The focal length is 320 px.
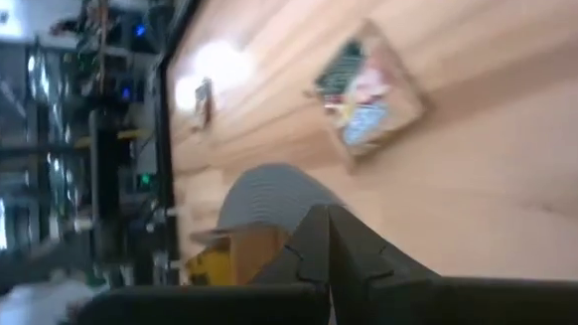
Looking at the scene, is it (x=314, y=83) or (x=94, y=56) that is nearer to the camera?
(x=314, y=83)

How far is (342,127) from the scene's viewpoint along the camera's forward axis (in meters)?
0.199

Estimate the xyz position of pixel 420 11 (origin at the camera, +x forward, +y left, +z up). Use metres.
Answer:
(0.160, -0.066, 0.076)

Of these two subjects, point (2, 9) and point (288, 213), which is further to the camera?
point (2, 9)

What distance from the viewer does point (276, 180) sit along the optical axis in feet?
0.963

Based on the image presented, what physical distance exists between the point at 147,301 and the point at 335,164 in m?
0.195

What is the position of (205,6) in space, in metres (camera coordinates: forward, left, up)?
(0.461, 0.119, 0.223)

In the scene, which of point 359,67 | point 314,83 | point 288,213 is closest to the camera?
point 359,67

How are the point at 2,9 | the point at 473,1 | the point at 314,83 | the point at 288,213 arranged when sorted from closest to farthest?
the point at 473,1
the point at 314,83
the point at 288,213
the point at 2,9

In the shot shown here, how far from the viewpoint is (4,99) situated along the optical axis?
14.567 feet

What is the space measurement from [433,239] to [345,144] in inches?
2.87

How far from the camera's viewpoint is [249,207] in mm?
345

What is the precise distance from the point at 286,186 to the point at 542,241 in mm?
188

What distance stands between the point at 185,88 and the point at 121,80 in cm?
511.7

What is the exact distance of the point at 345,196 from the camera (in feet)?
0.705

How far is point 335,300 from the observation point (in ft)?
0.281

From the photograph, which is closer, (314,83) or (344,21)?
(344,21)

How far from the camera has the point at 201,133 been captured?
49.8cm

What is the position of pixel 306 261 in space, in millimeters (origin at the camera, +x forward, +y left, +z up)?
(66, -4, -20)

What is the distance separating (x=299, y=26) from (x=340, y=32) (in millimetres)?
54

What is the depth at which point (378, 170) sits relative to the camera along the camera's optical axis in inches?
7.39

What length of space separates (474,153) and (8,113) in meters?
5.915

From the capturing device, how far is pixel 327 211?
10.0cm
